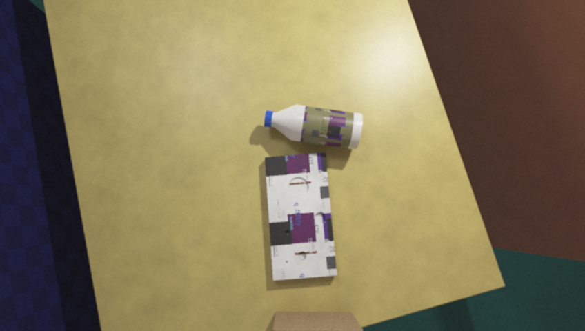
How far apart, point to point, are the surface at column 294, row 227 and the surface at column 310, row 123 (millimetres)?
About 186 mm.

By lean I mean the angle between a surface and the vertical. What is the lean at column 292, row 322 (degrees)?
About 0°.

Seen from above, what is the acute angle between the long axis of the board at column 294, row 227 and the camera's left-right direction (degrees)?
About 86°.

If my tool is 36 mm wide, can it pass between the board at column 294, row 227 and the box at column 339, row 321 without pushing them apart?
Yes.

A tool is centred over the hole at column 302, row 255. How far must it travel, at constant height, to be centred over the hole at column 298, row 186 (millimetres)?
About 120 mm.

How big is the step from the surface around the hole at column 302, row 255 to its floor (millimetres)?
About 7 mm.

